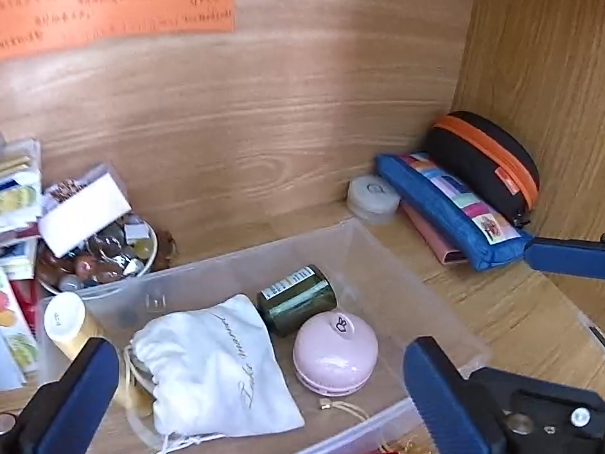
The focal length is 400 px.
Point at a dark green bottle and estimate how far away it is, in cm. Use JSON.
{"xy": [298, 299], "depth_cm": 29.4}
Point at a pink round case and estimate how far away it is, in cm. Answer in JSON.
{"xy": [336, 350], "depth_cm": 25.8}
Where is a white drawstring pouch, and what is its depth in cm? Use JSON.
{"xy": [218, 373], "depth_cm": 23.5}
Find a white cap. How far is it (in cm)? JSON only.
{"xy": [70, 328], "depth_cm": 18.7}
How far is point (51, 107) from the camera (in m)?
0.279
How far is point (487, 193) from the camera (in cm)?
38.3
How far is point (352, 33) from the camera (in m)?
0.360
